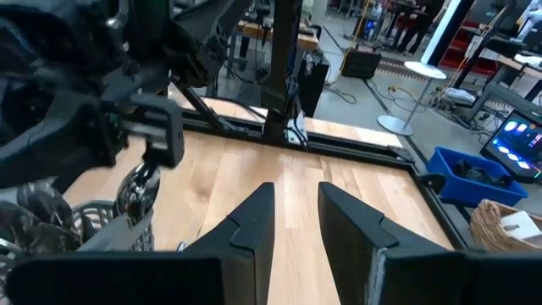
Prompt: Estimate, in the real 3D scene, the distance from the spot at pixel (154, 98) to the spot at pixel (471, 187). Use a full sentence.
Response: From the spot at pixel (154, 98) to the spot at pixel (471, 187) it is 2.41 m.

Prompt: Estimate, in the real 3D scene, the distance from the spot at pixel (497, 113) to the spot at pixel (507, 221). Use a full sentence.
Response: From the spot at pixel (497, 113) to the spot at pixel (507, 221) it is 2.24 m.

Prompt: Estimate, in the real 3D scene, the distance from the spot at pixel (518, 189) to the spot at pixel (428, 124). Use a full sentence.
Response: From the spot at pixel (518, 189) to the spot at pixel (428, 124) it is 1.31 m.

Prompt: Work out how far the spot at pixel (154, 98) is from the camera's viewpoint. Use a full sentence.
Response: Relative to the camera, the spot at pixel (154, 98) sits at a depth of 0.19 m.

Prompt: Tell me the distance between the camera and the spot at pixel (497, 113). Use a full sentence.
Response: From the lens, the spot at pixel (497, 113) is about 3.31 m away.

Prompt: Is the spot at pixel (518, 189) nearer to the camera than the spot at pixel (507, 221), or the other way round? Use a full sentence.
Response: From the camera's viewpoint, the closer of the spot at pixel (507, 221) and the spot at pixel (518, 189) is the spot at pixel (507, 221).

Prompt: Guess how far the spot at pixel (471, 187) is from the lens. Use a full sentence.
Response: The spot at pixel (471, 187) appears at a camera distance of 2.00 m.

